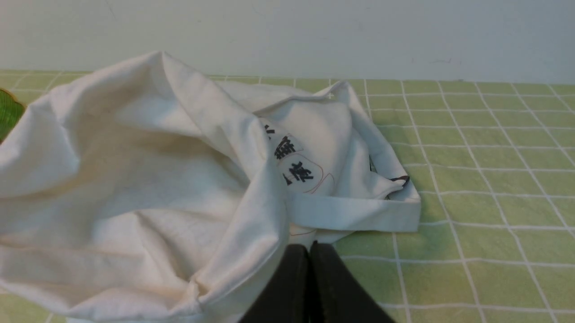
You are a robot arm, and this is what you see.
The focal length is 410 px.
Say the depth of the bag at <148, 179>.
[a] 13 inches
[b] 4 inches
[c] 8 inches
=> a
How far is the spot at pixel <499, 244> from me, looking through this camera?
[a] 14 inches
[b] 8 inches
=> a
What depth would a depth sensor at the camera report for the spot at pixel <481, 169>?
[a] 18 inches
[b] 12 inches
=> a
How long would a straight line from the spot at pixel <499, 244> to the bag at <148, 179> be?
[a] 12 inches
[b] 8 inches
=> a
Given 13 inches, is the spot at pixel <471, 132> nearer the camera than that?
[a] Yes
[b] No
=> b
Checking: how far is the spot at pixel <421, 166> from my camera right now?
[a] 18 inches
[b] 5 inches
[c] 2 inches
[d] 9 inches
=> a
